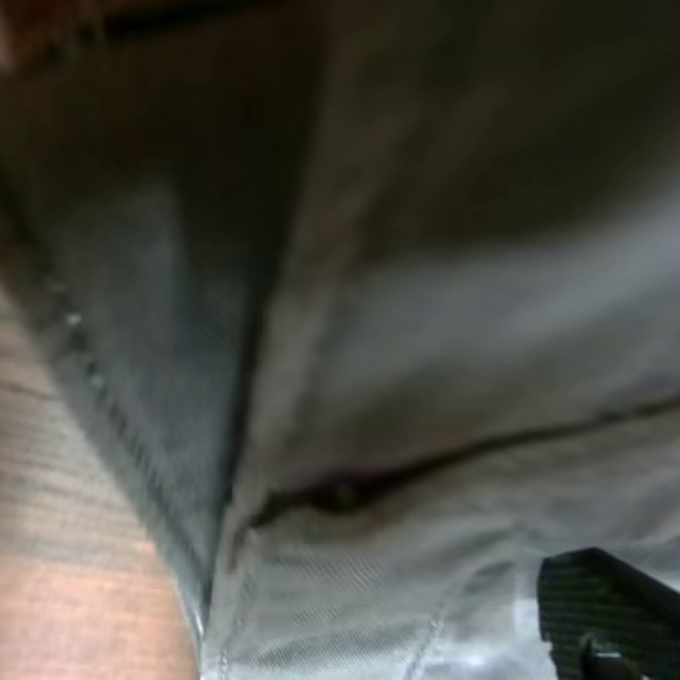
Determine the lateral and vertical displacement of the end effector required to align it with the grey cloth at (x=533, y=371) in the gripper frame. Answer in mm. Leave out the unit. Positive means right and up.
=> 39, 31
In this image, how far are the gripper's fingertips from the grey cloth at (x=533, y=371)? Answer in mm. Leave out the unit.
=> 50
